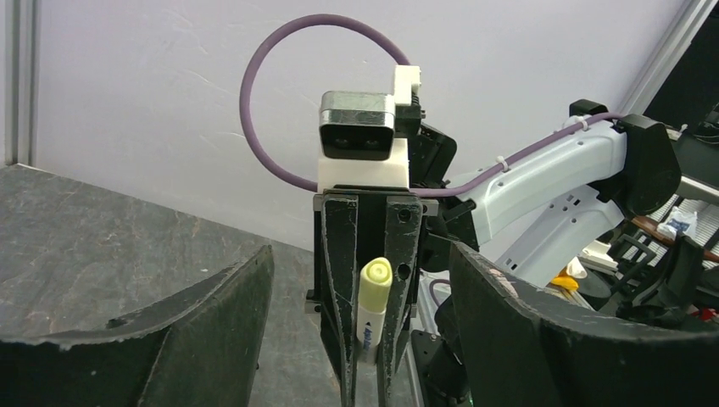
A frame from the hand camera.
the pale yellow cap depth from viewpoint (centimetres): 14.0
width (the pale yellow cap) (centimetres): 1.2
